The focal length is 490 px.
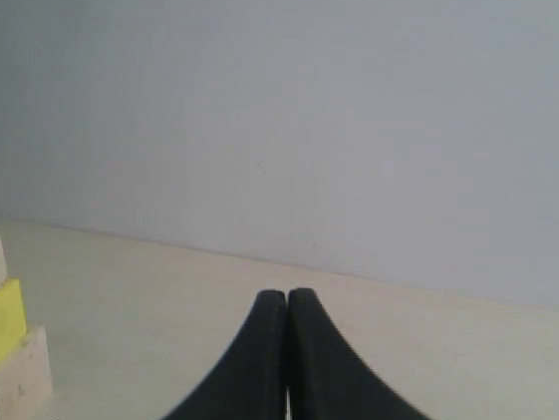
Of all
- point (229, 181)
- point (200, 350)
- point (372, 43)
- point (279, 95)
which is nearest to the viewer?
point (200, 350)

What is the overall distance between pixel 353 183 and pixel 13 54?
0.562 m

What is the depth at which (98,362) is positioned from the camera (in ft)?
1.808

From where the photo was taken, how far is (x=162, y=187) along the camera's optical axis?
785mm

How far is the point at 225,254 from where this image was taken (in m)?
0.802

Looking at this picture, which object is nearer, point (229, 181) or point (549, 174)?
point (549, 174)

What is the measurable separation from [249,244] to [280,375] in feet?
2.288

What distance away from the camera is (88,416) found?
0.482 meters

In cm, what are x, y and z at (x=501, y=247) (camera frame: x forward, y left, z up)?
(68.1, -30.5, -5.2)

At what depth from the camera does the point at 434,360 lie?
58.8 centimetres

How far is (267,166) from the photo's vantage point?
72.5 cm

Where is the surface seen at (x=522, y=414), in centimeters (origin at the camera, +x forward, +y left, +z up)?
(51.5, -24.8, -20.8)

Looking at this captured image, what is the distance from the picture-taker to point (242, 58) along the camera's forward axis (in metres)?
0.675

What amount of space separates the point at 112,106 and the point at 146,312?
12.76 inches

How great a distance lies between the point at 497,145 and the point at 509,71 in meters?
0.093

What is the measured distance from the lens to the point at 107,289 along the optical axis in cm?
68.7

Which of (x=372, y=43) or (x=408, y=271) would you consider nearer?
(x=372, y=43)

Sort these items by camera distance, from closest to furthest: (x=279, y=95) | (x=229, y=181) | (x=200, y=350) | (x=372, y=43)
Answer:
(x=200, y=350)
(x=372, y=43)
(x=279, y=95)
(x=229, y=181)

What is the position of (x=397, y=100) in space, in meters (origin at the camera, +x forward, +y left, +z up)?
(0.644, -0.155, 0.145)

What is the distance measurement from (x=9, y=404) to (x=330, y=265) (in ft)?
1.492

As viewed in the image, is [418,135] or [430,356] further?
[418,135]

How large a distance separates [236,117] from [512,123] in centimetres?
36.8

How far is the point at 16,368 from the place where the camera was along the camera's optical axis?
0.452 meters
